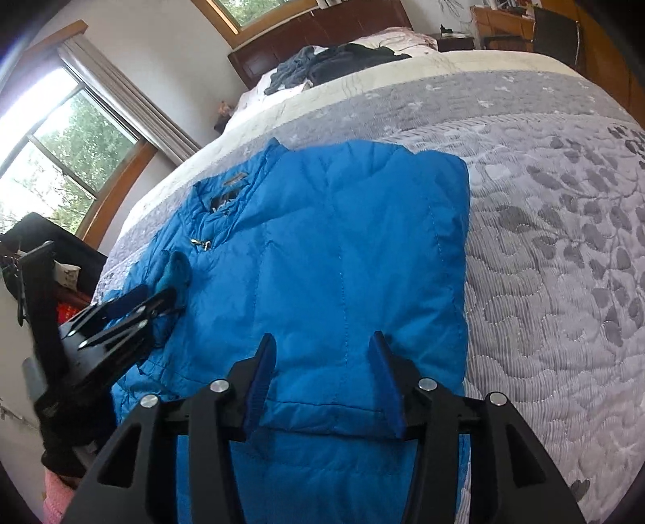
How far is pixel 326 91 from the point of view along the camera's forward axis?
1.244ft

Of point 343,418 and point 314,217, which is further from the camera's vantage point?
point 314,217

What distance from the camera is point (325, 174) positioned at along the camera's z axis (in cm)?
20.6

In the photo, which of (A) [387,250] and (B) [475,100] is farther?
(B) [475,100]

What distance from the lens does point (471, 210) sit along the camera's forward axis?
0.502 feet

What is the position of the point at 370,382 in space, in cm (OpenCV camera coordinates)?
(2.3, 5.2, 11.0)

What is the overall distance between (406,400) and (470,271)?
4.11 inches

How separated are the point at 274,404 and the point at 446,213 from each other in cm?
14.0

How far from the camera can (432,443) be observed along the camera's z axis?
50 mm

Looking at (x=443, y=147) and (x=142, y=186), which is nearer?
(x=443, y=147)

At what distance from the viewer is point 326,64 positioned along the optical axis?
444 mm

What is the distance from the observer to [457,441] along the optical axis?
49 millimetres

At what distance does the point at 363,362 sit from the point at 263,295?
8.2 cm

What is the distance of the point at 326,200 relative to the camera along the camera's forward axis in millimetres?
186

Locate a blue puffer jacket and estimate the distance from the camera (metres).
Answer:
[347,250], 0.149 metres

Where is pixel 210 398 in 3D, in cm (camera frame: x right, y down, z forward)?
(-3.6, 4.0, 6.7)

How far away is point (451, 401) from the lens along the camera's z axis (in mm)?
64

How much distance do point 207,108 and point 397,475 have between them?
3069 millimetres

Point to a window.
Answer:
[69, 161]

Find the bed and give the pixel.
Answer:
[556, 226]
